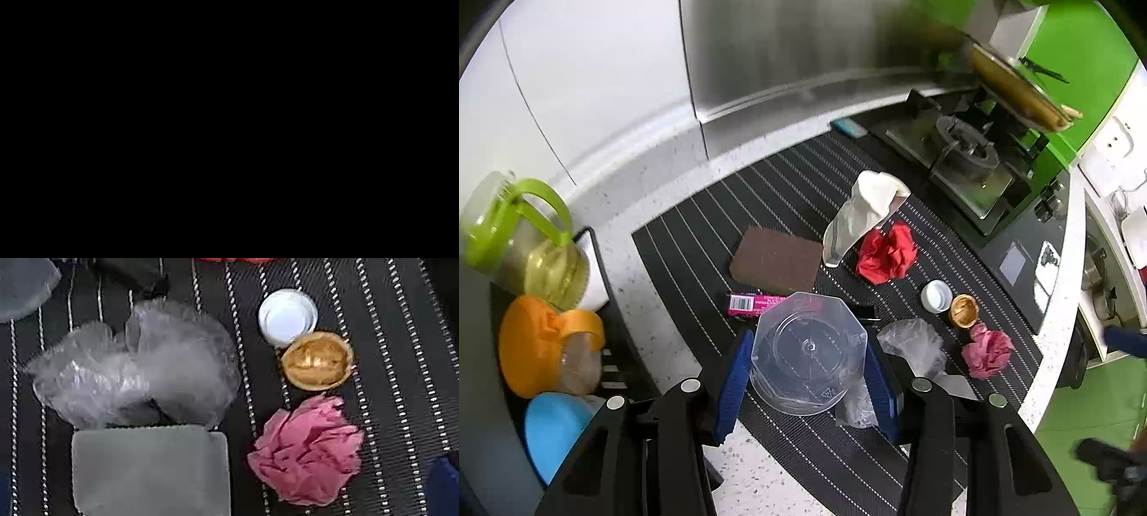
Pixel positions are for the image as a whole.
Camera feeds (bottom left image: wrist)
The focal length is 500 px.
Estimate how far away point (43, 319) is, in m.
0.312
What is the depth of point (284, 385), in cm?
27.1
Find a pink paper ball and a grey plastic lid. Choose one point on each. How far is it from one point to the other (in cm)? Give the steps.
Pink paper ball: pixel (308, 451), depth ≈ 22.6 cm
Grey plastic lid: pixel (152, 478), depth ≈ 22.4 cm
Offset in the image plane ≈ 7.4 cm
Depth offset = 22.6 − 22.4 = 0.2 cm
Total distance = √(offset in the image plane² + depth offset²) = √(7.4² + 0.2²) = 7.4 cm
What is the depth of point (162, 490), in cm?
22.3
